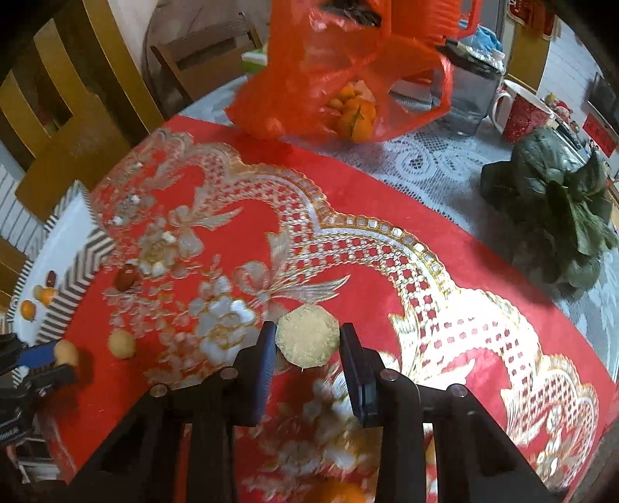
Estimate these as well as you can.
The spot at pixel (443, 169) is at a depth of 8.0 inches.
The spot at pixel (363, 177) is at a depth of 7.7 inches.
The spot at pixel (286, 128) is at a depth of 8.4 inches.
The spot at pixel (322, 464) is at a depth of 4.2 inches.
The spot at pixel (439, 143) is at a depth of 8.7 inches.
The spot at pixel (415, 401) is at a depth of 2.4 inches.
